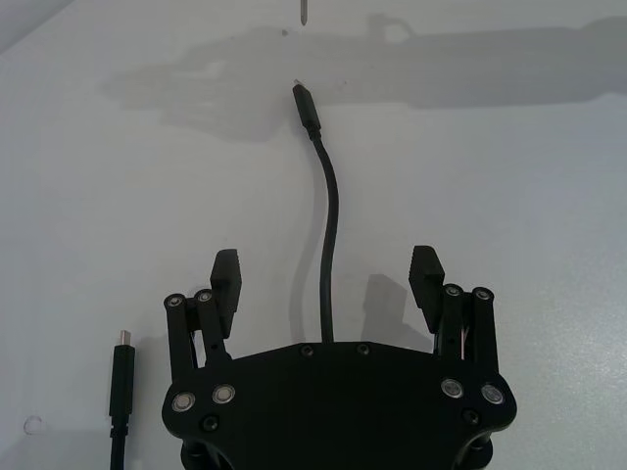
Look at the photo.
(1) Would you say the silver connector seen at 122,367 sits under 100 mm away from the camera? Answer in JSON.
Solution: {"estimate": false}
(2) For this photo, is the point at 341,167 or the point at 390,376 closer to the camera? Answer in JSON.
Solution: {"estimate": "point at 390,376"}
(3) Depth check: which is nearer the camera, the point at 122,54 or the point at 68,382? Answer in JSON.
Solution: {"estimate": "point at 68,382"}
